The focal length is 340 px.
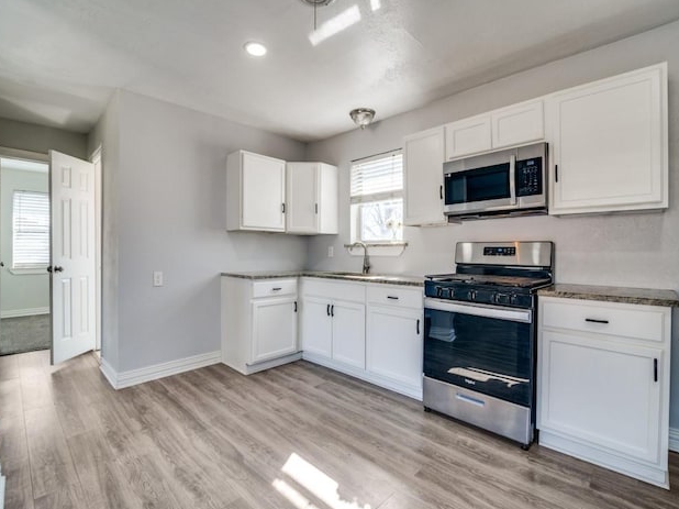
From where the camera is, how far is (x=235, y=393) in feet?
9.03

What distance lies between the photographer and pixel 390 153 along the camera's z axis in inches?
138

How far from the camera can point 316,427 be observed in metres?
2.24

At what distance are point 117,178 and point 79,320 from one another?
171 centimetres

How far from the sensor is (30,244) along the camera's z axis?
5572mm

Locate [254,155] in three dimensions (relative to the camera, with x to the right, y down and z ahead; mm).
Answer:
(-861, -998, 3403)

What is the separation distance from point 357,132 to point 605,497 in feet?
11.4

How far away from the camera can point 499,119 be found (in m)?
2.43

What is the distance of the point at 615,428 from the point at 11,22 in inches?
161

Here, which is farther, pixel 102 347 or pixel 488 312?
pixel 102 347

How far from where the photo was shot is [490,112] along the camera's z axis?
8.11 ft

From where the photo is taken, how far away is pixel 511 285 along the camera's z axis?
80.6 inches

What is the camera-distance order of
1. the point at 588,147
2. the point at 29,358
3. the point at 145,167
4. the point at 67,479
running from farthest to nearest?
1. the point at 29,358
2. the point at 145,167
3. the point at 588,147
4. the point at 67,479

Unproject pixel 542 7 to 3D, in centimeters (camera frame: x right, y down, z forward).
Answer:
(112, -137, 189)

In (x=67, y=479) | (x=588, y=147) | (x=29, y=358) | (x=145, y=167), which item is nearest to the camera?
(x=67, y=479)

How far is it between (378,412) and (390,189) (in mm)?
2115

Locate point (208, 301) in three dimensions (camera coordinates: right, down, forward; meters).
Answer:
(-1.33, 0.48, 3.41)

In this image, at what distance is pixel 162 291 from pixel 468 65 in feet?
10.3

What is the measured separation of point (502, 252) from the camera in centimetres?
263

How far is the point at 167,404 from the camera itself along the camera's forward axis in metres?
2.55

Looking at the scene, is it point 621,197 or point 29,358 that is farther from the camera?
point 29,358

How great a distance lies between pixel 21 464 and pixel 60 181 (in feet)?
8.42

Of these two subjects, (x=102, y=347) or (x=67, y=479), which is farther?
(x=102, y=347)
